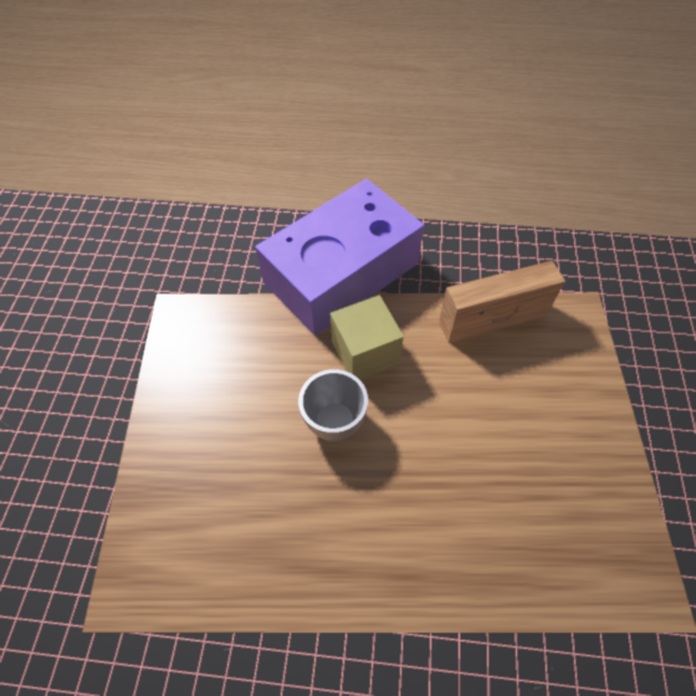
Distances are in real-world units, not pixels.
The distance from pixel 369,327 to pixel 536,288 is 13.8 centimetres.
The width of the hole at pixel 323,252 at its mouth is 3.8 centimetres.
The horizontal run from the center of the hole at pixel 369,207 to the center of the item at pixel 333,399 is 18.5 centimetres.
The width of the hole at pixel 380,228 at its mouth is 2.0 centimetres.
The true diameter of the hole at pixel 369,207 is 1.1 centimetres.
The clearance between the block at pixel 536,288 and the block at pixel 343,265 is 6.0 centimetres.
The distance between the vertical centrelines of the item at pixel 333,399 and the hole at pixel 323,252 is 13.1 centimetres.
